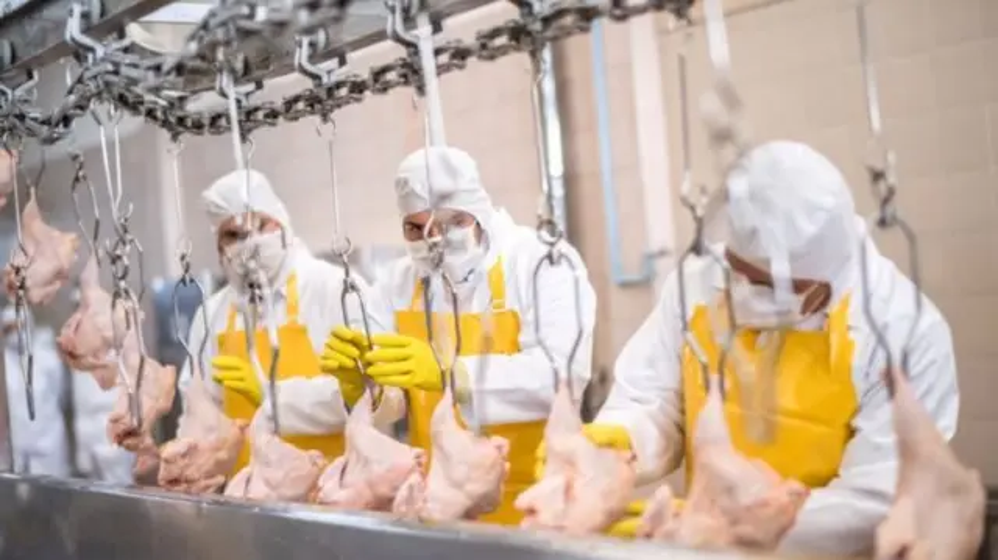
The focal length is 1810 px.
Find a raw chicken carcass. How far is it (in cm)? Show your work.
Position in the image: (725, 493)
Edge pixels: (661, 489), (792, 523)
Size in pixels = √((792 − 661)² + (523 − 489)²) = 135 px
Physical size ≈ 18.4 cm
Distance from the camera = focal length × physical size ÷ size in pixels = 1810 × 18.4 ÷ 135 = 246.7 cm
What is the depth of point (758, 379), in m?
3.054
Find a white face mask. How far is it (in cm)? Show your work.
Position in the image: (764, 306)
Edge pixels: (732, 298), (806, 317)
Size in pixels = √((806 − 732)² + (317 − 298)²) = 76 px
Physical size ≈ 12.4 cm
Distance from the camera = focal length × physical size ÷ size in pixels = 1810 × 12.4 ÷ 76 = 295.3 cm
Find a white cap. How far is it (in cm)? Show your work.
Position in the image: (791, 211)
Edge pixels: (744, 156), (842, 270)
Size in pixels = √((842 − 744)² + (270 − 156)²) = 150 px
Physical size ≈ 23.7 cm
Distance from the camera = focal length × physical size ÷ size in pixels = 1810 × 23.7 ÷ 150 = 286.0 cm
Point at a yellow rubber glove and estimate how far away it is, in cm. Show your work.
Position in the image: (596, 437)
Edge pixels: (534, 465), (626, 431)
Size in pixels = √((626 − 534)² + (465 − 431)²) = 98 px
Physical size ≈ 15.5 cm
Distance from the camera = focal length × physical size ÷ size in pixels = 1810 × 15.5 ÷ 98 = 286.3 cm
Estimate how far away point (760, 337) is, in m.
3.091
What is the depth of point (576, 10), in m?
2.523
